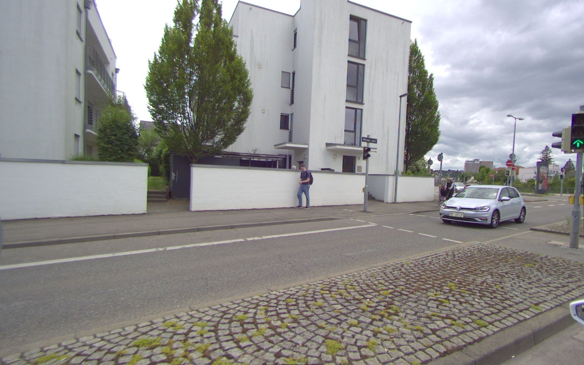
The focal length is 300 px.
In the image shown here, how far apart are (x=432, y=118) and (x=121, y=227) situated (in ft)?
70.9

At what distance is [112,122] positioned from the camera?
11.6 metres

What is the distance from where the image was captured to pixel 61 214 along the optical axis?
8824 mm

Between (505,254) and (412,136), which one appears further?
(412,136)

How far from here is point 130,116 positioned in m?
12.5

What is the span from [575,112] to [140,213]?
39.1 feet

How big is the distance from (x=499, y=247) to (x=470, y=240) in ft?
2.24

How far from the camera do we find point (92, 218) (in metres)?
8.31

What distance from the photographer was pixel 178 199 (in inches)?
510

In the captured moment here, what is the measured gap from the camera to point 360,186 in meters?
16.3

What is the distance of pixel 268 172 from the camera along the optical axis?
12.8 m

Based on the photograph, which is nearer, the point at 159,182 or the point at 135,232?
the point at 135,232

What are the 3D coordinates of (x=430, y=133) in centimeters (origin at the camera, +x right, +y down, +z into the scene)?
(1006, -365, 2212)

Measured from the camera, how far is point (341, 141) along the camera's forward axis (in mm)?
19590

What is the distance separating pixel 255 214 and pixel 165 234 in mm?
3518

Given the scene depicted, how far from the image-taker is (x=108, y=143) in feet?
37.7

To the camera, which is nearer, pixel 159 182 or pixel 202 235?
pixel 202 235

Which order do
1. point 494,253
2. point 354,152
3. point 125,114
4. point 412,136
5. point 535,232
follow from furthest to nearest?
1. point 412,136
2. point 354,152
3. point 125,114
4. point 535,232
5. point 494,253

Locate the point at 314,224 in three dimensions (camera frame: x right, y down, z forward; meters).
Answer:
(0.62, 1.20, 9.39)

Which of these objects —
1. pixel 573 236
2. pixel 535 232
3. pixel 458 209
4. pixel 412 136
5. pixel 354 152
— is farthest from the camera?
pixel 412 136

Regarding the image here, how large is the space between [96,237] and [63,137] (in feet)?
27.0

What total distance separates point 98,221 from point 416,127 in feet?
67.1

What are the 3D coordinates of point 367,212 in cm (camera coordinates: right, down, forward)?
(313, 114, 1279)
